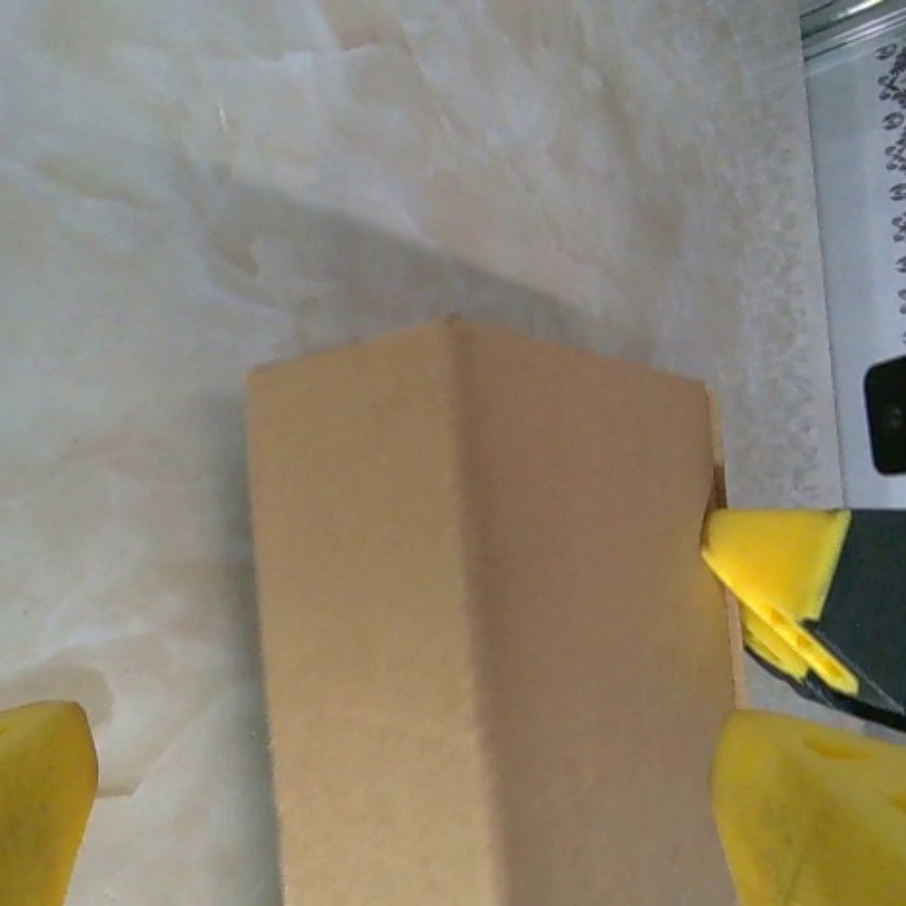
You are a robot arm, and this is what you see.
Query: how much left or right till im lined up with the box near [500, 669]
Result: Right 1.7 cm.
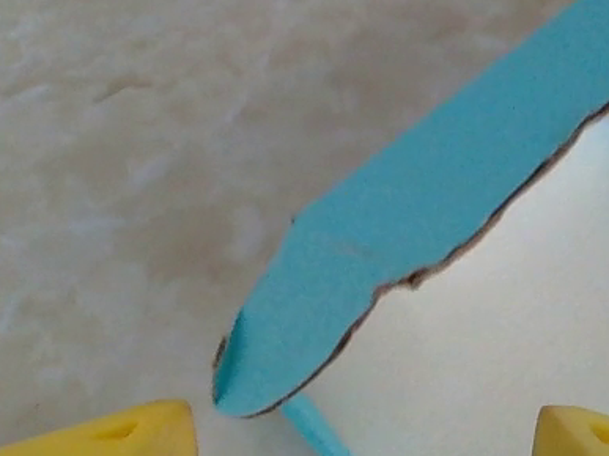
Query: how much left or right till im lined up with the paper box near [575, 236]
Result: Right 8.8 cm.
